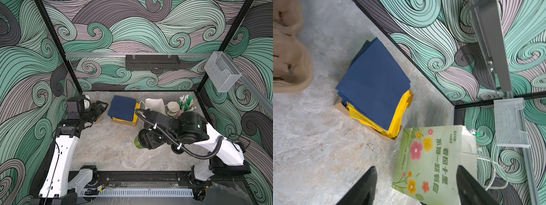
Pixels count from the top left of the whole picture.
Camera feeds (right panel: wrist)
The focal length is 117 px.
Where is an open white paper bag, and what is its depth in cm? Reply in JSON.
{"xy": [433, 159], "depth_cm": 36.8}
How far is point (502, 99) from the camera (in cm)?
81.6
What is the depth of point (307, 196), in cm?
26.5
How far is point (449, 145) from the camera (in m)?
0.344
